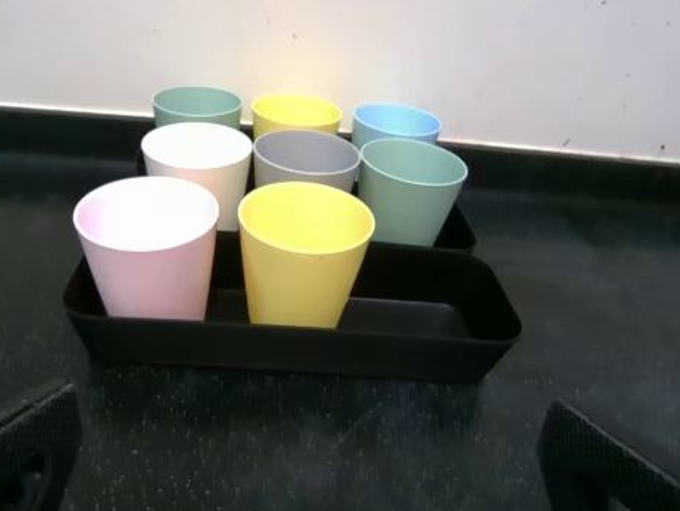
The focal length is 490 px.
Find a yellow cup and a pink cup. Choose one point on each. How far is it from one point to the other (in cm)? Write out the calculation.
Yellow cup: at (306, 224), depth ≈ 30.6 cm
Pink cup: at (143, 219), depth ≈ 29.5 cm
Difference in the image plane ≈ 10.0 cm
Depth difference = 30.6 - 29.5 = 1.1 cm
Distance = sqrt(difference in the image plane^2 + depth difference^2) = sqrt(10.0^2 + 1.1^2) = 10.1 cm
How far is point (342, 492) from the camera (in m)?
0.24
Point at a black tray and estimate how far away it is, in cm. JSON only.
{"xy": [436, 304], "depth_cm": 35.5}
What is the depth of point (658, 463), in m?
0.07
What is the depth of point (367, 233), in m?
0.26
